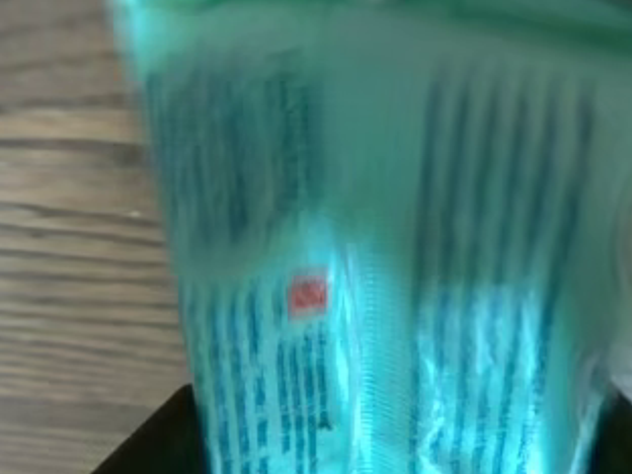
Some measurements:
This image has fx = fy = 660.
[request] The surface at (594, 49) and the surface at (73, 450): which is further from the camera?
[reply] The farther one is the surface at (73, 450).
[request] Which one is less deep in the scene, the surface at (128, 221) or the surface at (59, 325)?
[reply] The surface at (128, 221) is nearer.
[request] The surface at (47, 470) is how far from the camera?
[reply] About 7.1 inches from the camera.
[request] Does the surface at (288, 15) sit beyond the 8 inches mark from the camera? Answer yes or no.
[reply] No.
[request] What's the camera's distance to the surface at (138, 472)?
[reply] Maybe 2.6 inches.
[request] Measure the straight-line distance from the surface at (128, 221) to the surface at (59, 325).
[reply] ~1.4 inches
